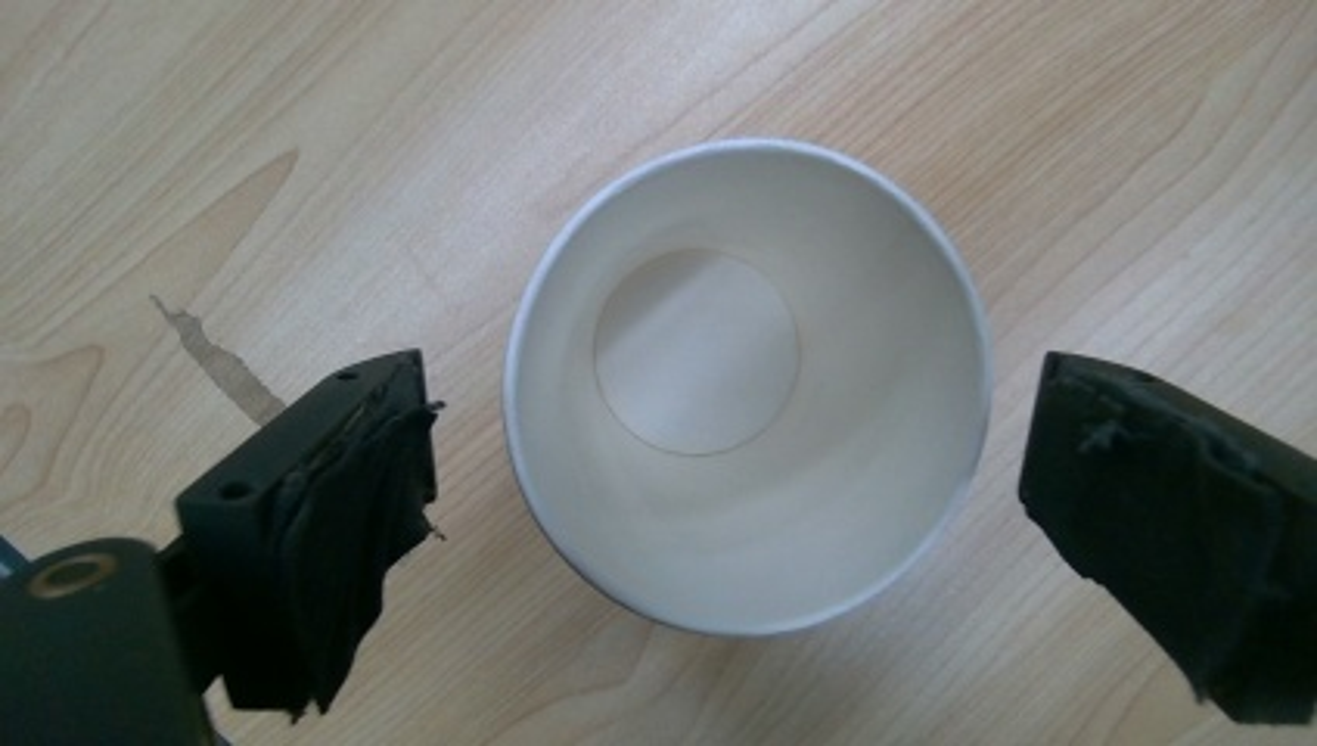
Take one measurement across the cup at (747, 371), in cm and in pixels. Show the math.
True span ≈ 7.2 cm
Edges: (747, 141), (747, 632)
Span in the image = 632 − 141 = 491 px
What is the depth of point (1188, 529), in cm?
7.1
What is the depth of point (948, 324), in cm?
10.3
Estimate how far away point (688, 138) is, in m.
0.173
